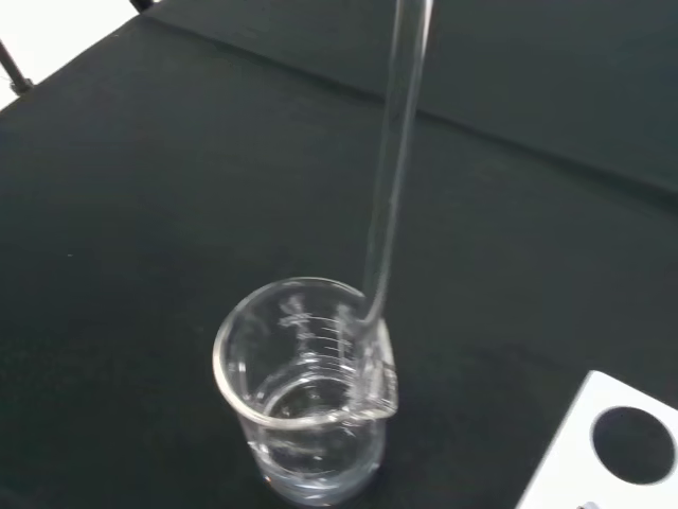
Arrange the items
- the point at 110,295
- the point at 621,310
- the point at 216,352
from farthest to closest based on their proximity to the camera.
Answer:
the point at 110,295 > the point at 621,310 > the point at 216,352

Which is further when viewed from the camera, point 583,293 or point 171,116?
point 171,116

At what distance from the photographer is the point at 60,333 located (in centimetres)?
37.7

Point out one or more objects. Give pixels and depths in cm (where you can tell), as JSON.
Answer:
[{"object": "rod", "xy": [392, 170], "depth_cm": 44.5}, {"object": "beaker", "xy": [307, 392]}]

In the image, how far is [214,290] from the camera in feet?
1.281

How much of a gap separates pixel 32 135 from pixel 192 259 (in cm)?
18.9

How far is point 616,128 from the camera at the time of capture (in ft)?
1.507

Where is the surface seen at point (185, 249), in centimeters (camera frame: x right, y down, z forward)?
(-9.9, -0.4, 41.2)

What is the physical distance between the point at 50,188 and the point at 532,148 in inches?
13.25

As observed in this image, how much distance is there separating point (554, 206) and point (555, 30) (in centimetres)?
20.1

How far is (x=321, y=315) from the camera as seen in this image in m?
0.284

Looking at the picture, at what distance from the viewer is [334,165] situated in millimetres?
453

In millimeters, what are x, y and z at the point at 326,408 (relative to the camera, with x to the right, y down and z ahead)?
(-8, 77, 325)

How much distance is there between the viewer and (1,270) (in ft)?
1.344

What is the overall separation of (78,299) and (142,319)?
1.76 inches

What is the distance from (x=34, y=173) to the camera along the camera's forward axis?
46.6 cm

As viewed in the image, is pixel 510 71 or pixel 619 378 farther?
pixel 510 71

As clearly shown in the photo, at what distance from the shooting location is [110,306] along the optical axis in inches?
15.23
